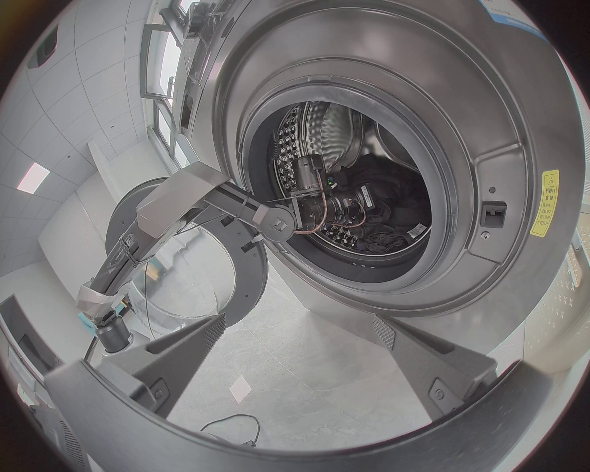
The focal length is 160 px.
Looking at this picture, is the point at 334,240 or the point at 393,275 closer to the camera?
the point at 393,275

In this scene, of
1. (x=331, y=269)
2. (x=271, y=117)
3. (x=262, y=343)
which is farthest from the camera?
(x=262, y=343)

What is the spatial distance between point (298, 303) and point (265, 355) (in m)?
0.270

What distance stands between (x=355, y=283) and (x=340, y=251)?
0.089 meters

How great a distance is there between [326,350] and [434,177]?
572 mm

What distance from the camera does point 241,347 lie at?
0.613 meters

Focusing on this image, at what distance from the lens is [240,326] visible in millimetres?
727

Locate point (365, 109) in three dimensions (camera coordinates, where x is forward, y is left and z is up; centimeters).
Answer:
(9.5, -5.3, 9.6)

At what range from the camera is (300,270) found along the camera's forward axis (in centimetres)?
40.3

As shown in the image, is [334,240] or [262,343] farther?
[262,343]

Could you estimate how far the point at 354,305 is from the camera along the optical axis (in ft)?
1.062

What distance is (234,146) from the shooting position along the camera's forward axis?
0.238 meters

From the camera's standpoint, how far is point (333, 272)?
31.8 centimetres

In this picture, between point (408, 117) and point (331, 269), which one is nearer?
point (408, 117)

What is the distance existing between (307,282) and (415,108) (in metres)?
0.396

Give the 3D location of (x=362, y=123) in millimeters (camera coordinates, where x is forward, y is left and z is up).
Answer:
(318, -161, 269)

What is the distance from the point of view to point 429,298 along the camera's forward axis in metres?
0.169

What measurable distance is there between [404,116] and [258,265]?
375mm

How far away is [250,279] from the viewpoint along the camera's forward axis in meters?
0.389

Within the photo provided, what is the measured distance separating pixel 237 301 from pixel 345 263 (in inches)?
11.91

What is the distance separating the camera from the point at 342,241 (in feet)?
1.158

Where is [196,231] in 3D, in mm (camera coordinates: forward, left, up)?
(315, 219, 10)

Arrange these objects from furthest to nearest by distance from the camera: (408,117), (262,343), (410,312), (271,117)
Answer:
(262,343) → (410,312) → (271,117) → (408,117)
